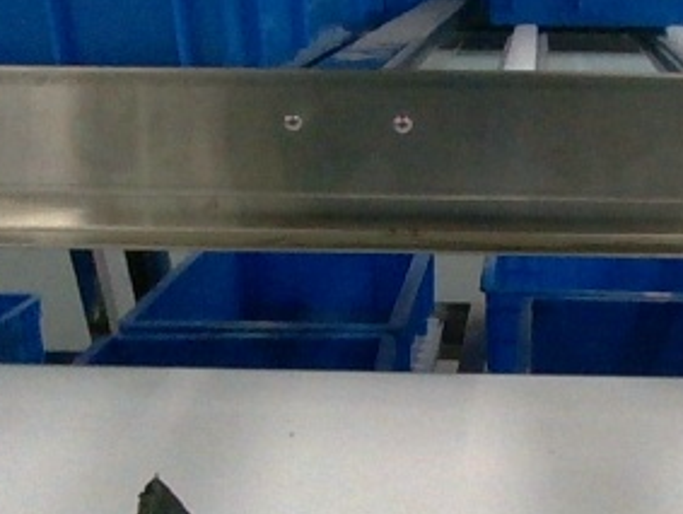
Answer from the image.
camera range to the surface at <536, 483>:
19.5 in
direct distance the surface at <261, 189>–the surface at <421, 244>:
3.6 in
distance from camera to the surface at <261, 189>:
21.9 in
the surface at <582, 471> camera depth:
19.7 in
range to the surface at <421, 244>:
21.8 in
